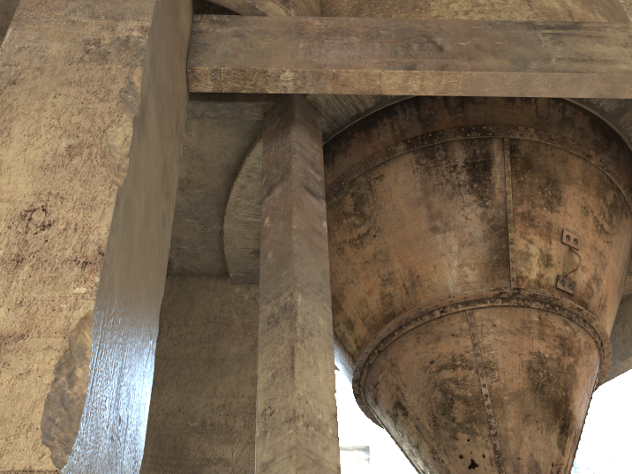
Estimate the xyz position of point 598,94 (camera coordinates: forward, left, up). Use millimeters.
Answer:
(5259, -1844, 918)

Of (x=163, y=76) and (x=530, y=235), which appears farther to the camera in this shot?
(x=530, y=235)

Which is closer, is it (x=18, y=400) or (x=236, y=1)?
(x=18, y=400)

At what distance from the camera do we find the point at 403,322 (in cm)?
553

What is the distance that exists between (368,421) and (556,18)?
18.4m

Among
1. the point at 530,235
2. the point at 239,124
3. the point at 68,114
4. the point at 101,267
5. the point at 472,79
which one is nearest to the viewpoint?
the point at 101,267

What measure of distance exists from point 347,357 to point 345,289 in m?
0.56

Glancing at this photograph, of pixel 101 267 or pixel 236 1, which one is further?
pixel 236 1

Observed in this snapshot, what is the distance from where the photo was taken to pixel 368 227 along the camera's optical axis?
588cm

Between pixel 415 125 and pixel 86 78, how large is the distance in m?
3.10

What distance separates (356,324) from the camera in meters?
5.90

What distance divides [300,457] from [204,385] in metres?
2.95

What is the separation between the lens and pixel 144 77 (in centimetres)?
345

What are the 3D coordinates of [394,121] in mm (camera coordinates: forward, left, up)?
(5986, -584, 852)

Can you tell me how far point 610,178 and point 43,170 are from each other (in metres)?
4.59

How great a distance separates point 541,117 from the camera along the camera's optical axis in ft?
19.4

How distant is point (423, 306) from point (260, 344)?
1.55 meters

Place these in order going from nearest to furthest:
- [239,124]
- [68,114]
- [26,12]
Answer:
[68,114], [26,12], [239,124]

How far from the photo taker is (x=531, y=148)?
582cm

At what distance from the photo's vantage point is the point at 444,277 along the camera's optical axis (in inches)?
216

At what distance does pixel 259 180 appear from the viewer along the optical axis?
6484 mm

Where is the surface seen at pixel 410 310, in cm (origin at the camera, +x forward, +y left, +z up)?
(553, -68, -52)

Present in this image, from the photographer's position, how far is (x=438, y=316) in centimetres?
542
